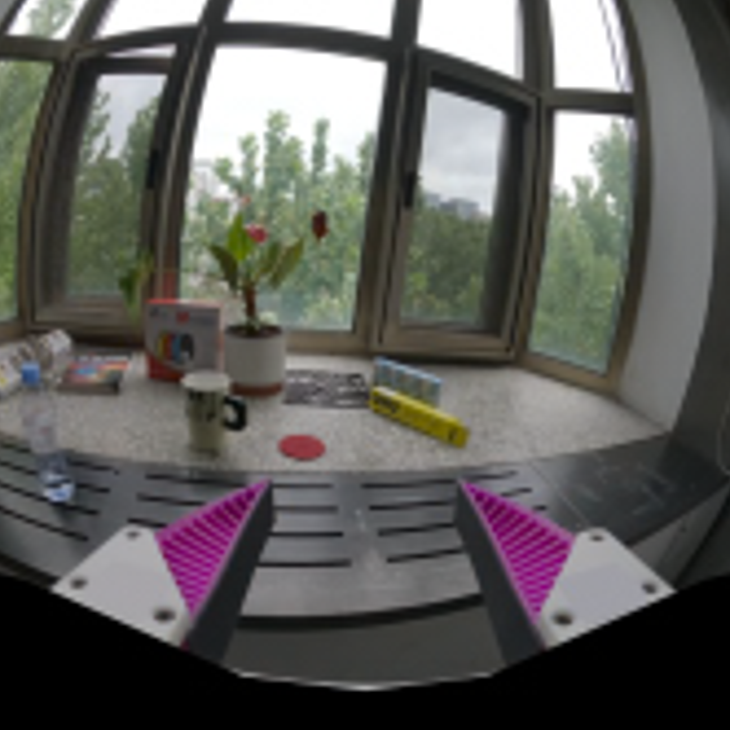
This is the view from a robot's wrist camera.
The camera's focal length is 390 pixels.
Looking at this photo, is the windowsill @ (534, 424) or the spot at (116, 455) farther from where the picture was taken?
I think the windowsill @ (534, 424).
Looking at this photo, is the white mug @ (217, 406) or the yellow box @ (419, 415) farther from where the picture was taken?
I think the yellow box.
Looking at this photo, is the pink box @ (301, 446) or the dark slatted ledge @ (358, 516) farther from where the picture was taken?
I think the pink box.
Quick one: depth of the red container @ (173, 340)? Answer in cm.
It's 91.4 cm away.
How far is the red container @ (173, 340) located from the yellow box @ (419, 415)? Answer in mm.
Around 648 mm.
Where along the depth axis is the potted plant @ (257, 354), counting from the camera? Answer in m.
It's about 0.895 m away.
